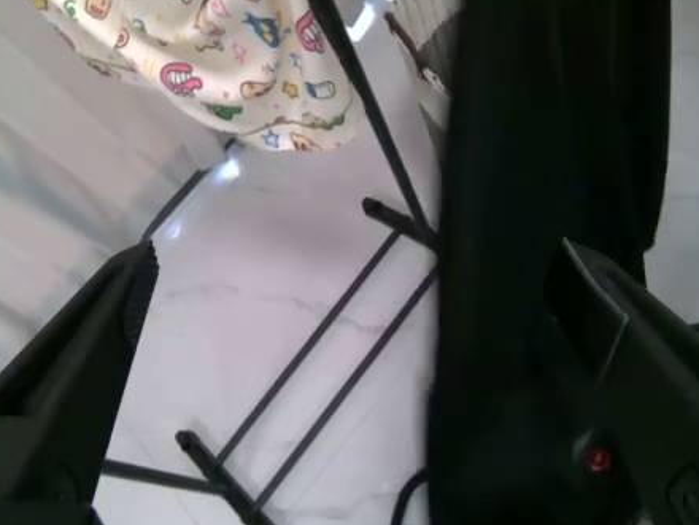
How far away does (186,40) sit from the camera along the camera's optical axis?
56.7 centimetres

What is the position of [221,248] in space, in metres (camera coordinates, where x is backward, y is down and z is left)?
(-1.456, -0.037, 0.365)

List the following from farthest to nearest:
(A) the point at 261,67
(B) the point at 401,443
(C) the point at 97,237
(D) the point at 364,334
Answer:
1. (C) the point at 97,237
2. (D) the point at 364,334
3. (B) the point at 401,443
4. (A) the point at 261,67

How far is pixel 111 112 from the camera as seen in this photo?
1.37 m

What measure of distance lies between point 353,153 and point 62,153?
2.567 ft

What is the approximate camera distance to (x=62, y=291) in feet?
4.79

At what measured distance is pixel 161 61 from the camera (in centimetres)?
60.1

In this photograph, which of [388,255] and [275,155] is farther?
[275,155]

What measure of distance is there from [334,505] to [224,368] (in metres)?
0.43

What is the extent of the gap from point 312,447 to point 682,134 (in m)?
1.02

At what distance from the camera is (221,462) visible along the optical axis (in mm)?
1129

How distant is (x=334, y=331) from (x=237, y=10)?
0.82 meters

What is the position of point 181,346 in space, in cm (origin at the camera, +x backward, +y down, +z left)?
(-133.9, 22.3, 44.5)

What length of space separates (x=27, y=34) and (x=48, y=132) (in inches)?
9.36

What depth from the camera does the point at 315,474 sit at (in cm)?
105.8

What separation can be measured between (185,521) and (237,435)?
0.21m

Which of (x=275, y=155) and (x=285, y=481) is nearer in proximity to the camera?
(x=285, y=481)

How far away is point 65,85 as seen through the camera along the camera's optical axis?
4.094 feet

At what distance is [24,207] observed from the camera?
1.29 metres

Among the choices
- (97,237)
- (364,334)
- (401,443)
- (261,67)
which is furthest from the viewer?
(97,237)

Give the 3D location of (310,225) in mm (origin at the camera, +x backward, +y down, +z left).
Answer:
(-1387, -98, 105)

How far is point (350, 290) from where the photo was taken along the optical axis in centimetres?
124.2

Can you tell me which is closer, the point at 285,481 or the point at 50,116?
the point at 285,481
